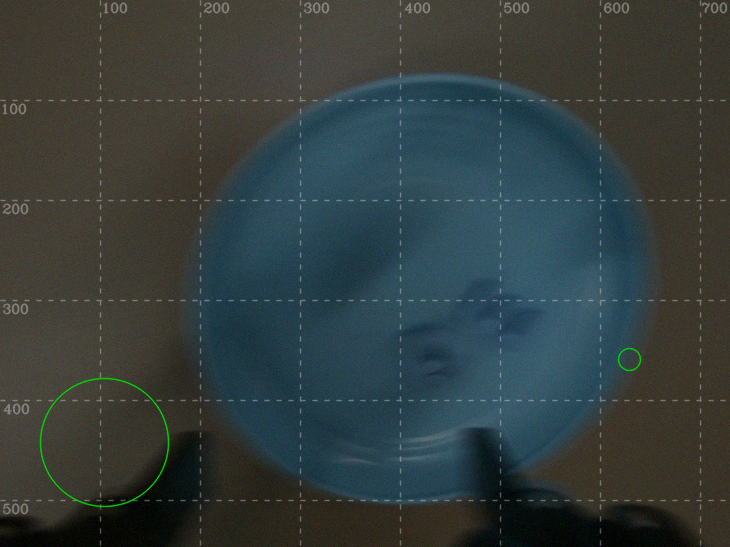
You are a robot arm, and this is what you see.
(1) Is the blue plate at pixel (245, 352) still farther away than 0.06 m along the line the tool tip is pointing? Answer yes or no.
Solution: No
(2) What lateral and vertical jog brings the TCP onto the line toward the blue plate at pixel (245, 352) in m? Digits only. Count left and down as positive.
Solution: [0.044, -0.020]
